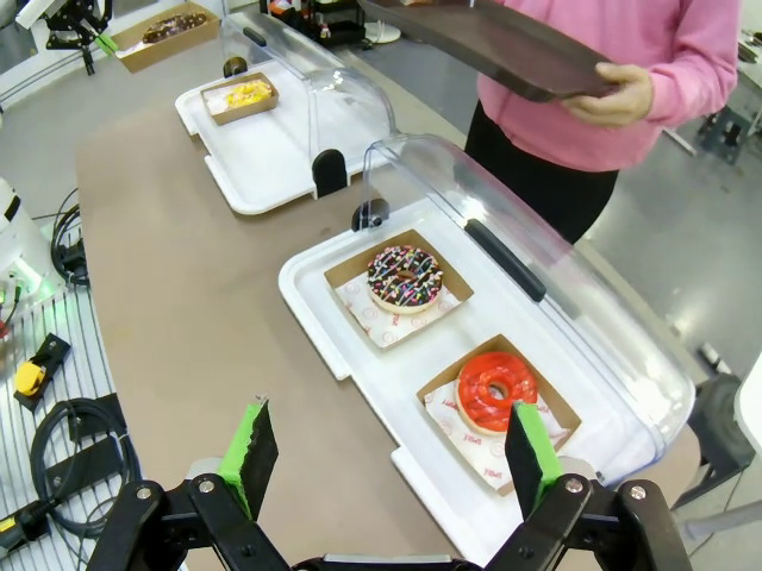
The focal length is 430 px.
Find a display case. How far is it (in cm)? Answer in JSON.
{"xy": [538, 302], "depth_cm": 33.0}
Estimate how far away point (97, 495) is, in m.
0.507
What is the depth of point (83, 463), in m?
0.523
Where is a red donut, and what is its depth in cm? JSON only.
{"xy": [495, 380], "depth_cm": 45.2}
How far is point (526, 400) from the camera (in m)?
0.441
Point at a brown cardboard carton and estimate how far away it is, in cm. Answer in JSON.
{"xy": [194, 36], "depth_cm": 46.8}
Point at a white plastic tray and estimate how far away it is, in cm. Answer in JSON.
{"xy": [478, 518], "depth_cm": 39.8}
